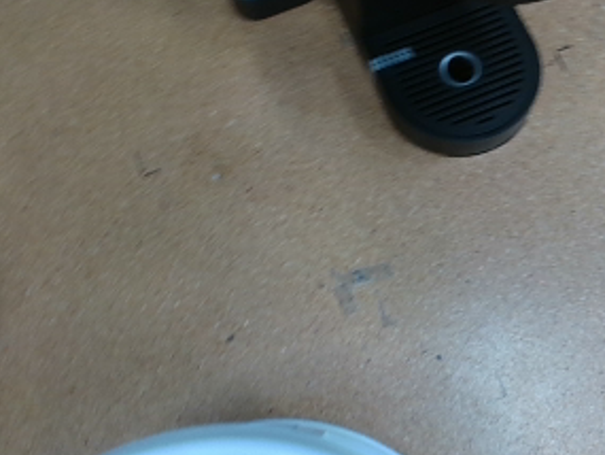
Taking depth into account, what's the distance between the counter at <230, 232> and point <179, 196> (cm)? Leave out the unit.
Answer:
5.1
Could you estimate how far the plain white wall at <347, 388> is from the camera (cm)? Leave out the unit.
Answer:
can't see any plain white wall
